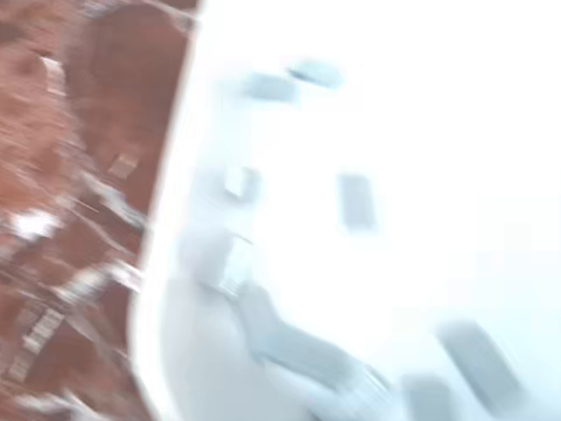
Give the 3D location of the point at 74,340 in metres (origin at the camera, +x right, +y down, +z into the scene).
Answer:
(-0.084, 0.052, 0.238)

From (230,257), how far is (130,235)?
1.79 inches

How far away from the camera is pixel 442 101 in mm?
322

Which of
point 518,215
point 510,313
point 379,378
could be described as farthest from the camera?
point 518,215

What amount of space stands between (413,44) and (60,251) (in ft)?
0.648

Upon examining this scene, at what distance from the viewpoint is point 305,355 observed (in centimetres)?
24.6

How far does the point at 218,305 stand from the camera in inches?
9.98

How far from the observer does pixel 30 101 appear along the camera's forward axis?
29.8 cm

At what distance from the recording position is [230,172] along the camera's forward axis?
287 millimetres

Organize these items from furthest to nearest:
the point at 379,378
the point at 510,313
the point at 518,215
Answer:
the point at 518,215, the point at 510,313, the point at 379,378

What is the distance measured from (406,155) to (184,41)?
125mm

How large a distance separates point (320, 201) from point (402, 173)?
0.038m

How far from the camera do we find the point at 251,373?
0.241 metres

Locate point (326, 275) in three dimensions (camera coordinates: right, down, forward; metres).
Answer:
(0.016, 0.025, 0.267)

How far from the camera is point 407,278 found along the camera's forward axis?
27.1 cm

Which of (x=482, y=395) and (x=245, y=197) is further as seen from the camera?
(x=245, y=197)

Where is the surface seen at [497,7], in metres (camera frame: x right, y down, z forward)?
(0.090, -0.086, 0.315)

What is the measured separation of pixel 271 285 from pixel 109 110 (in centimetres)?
12.0

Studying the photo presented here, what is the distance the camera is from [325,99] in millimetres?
316

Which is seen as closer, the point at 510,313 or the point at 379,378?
the point at 379,378

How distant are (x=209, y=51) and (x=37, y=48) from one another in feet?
0.449

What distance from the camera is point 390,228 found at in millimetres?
283
